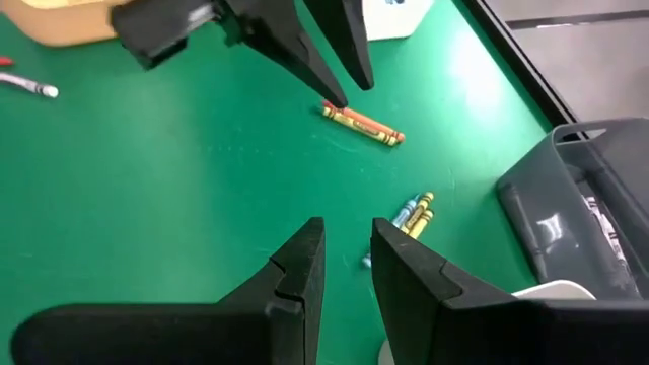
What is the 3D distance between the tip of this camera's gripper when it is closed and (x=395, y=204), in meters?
0.204

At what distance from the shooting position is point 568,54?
1935 mm

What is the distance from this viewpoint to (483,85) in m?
0.399

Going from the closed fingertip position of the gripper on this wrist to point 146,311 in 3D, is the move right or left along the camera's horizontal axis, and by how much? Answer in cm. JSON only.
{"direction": "left", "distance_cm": 2.9}

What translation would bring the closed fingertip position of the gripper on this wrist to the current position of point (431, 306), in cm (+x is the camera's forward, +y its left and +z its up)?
(-4.6, -1.0, -0.6)

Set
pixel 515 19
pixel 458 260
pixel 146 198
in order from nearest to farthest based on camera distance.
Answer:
pixel 146 198
pixel 458 260
pixel 515 19

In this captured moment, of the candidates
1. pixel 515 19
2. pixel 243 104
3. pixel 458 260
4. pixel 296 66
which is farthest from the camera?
pixel 515 19

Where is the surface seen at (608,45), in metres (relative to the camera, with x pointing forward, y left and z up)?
(2.069, -1.823, 0.851)

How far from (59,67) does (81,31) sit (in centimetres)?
3.9

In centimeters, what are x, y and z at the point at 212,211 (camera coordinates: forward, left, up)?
(27.0, 9.0, -2.6)

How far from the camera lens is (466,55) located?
16.44 inches

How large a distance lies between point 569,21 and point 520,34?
1.620ft

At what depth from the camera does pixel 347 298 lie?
0.260 meters

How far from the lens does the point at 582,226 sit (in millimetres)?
249

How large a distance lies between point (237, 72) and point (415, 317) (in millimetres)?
319

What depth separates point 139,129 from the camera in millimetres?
288

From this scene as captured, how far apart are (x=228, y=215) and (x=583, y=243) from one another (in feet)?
0.917

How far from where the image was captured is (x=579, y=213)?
0.249 m

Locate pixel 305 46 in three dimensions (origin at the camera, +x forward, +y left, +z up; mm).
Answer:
(177, 9, 72)

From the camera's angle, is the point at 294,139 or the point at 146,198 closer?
the point at 146,198

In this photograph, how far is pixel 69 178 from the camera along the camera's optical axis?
0.849 ft

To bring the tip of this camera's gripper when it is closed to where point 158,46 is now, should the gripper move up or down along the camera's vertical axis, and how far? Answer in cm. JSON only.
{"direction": "up", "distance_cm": 7.5}

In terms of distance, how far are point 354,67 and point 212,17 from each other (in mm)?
87

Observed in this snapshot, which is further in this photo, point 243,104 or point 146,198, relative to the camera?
point 243,104

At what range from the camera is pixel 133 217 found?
256 millimetres

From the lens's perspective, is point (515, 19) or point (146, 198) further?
point (515, 19)
